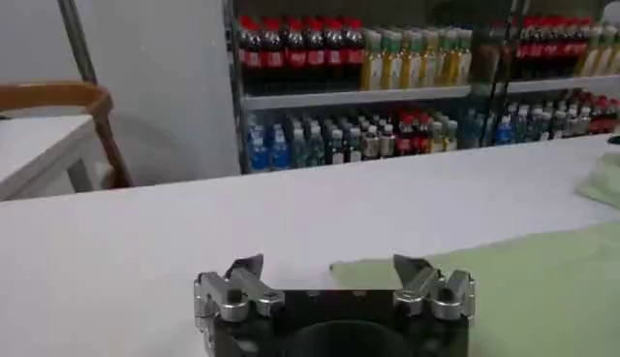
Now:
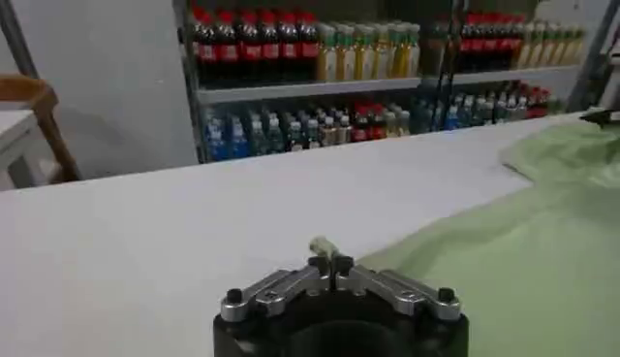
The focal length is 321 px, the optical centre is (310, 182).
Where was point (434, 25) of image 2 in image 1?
[488, 31]
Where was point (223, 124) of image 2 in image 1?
[265, 131]
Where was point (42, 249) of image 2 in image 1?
[95, 259]
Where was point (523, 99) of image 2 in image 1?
[586, 109]
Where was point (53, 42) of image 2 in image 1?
[112, 51]
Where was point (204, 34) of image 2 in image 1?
[251, 41]
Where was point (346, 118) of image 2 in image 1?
[389, 127]
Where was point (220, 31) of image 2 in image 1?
[266, 38]
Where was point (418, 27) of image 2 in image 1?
[470, 33]
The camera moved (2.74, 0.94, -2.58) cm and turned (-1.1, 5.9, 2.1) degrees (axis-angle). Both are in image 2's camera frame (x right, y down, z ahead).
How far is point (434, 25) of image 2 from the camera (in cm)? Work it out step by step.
In image 1: (488, 31)
Lens distortion: small
With the camera's turn undone = (488, 31) rotated by (1.1, -5.9, -2.1) degrees = (443, 25)
Disparity in x = 443 - 434 = 9 px, too small to triangulate
Depth ≈ 122.3 cm
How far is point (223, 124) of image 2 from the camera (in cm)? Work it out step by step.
In image 1: (265, 131)
Lens distortion: small
With the camera's turn undone = (265, 131) rotated by (1.1, -5.9, -2.1) degrees = (228, 126)
Disparity in x = 228 - 223 = 5 px, too small to triangulate
Depth ≈ 125.2 cm
